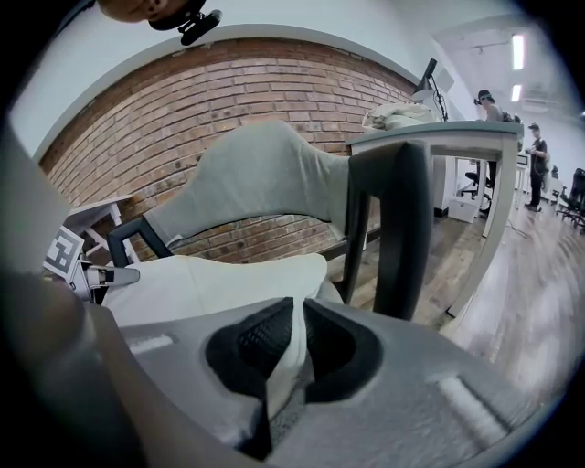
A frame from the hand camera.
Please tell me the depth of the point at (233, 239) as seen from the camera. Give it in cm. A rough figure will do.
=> Its depth is about 70 cm.
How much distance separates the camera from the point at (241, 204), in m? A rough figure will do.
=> 0.37 m or so.
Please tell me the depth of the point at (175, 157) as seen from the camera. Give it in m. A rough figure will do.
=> It's 0.47 m away.
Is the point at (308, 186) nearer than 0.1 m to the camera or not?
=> No
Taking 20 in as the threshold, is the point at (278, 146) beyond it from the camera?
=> No
